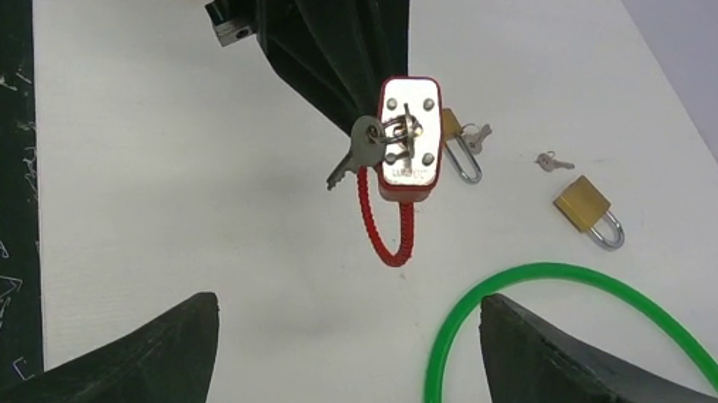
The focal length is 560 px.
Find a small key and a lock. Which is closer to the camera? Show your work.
Small key: pixel (366, 152), depth ≈ 15.7 cm
Lock: pixel (582, 204), depth ≈ 50.0 cm
Comparison: 15.7 < 50.0
Closer: small key
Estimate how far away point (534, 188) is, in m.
0.508
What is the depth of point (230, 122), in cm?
42.2
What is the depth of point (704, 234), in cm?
56.8
